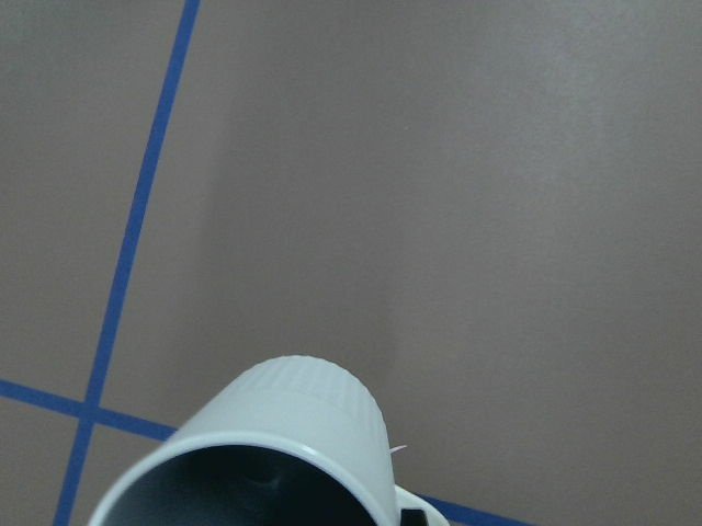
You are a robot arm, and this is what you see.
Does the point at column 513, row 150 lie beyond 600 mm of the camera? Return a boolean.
False
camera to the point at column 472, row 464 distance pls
294 mm
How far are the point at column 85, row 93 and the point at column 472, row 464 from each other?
335 mm
